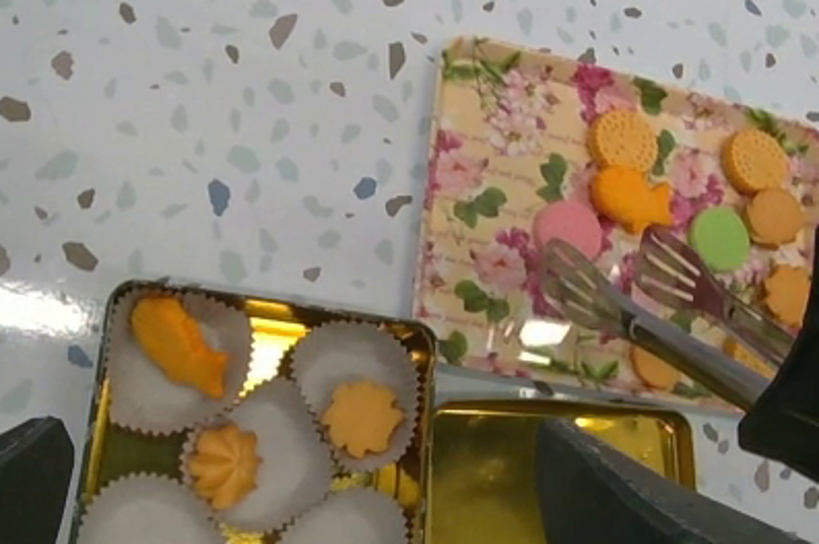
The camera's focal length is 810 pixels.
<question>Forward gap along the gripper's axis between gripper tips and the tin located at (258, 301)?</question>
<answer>19.7cm</answer>
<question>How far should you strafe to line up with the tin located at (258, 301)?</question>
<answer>Left 3.4cm</answer>
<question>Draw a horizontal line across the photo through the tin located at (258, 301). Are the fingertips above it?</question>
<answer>No</answer>
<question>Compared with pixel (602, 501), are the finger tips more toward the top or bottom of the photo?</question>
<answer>Top</answer>
